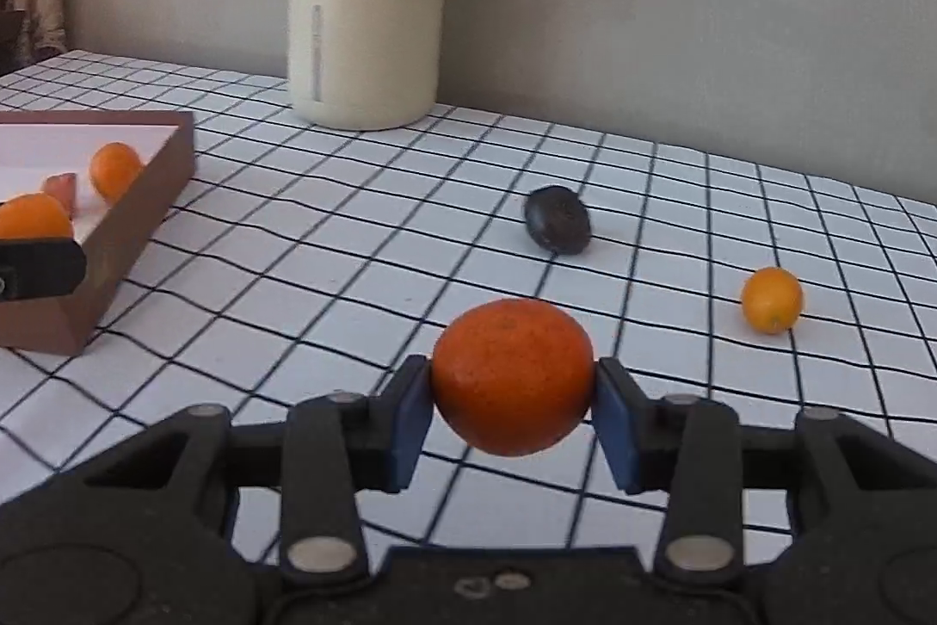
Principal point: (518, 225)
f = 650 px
Operator: Tell me the coordinates of the small oval orange kumquat in the camera's frame of reference, where the axes are x right, y down, z forward, in inches.
Robot: [5.2, 1.6, 12.3]
